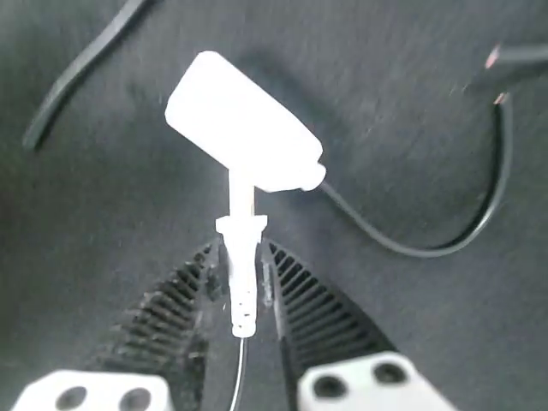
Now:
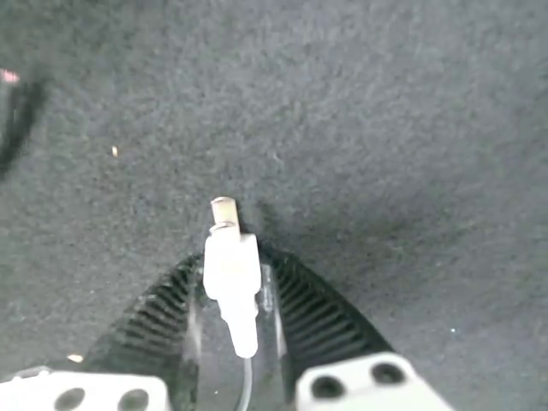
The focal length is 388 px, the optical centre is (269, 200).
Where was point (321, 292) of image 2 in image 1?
on the gripper
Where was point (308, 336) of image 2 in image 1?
on the gripper
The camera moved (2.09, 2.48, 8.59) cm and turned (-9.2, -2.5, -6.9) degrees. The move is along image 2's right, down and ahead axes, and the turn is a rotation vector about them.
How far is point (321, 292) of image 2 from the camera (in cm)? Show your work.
Same point in image 1: it moves with the camera, so can't triangulate
Estimated depth: about 10.5 cm
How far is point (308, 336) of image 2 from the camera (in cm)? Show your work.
Same point in image 1: it moves with the camera, so can't triangulate
Estimated depth: about 9.1 cm
